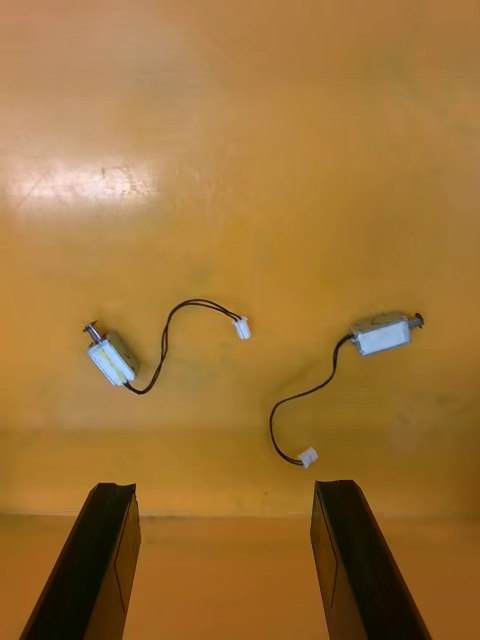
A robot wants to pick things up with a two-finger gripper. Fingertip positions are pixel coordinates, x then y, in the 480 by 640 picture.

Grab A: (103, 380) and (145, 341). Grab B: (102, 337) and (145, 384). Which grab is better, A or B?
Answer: A

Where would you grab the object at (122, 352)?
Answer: [[85, 371], [146, 333]]

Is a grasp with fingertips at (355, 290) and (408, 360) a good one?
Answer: Yes

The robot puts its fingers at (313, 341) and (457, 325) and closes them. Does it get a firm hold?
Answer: Yes

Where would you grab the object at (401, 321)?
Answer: [[375, 290], [393, 363]]

